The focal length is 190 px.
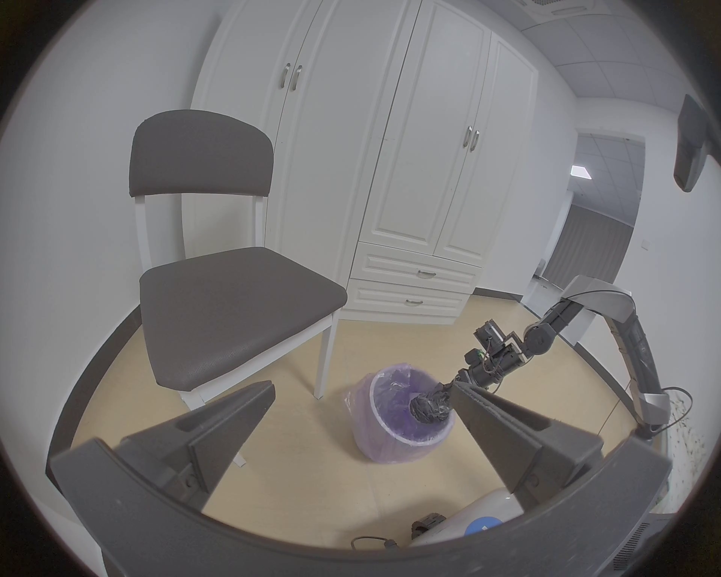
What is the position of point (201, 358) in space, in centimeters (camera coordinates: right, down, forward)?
(-20.1, 8.7, 19.7)

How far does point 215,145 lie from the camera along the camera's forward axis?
0.33m

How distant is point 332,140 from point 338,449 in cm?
105.6

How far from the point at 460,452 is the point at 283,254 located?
105.3 cm

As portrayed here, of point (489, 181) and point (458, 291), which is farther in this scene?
point (458, 291)

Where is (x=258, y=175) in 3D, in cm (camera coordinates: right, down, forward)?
(-29.0, -32.8, 47.1)

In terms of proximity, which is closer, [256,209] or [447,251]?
[256,209]

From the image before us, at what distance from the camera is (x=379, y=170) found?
2.340 feet

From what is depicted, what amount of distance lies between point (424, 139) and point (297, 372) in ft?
3.54

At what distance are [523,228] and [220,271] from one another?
7.849 feet

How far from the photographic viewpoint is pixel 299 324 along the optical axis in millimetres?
321

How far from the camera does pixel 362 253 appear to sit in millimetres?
882

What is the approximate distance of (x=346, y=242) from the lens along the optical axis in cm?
84.3

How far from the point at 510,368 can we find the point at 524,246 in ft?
7.03

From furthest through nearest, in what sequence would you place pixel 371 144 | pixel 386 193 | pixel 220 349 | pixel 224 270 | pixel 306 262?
pixel 306 262 > pixel 386 193 > pixel 371 144 > pixel 224 270 > pixel 220 349

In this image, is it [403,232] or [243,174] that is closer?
[243,174]

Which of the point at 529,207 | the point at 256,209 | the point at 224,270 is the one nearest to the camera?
the point at 224,270

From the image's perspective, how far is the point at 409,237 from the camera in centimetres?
88.7

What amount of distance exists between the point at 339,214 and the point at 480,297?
1.83 m

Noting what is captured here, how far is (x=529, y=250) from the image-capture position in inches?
68.59

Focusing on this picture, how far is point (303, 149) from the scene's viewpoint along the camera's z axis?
24.45 inches

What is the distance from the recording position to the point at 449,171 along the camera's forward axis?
29.69 inches

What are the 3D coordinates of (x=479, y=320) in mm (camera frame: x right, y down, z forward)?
(973, 251, 1415)
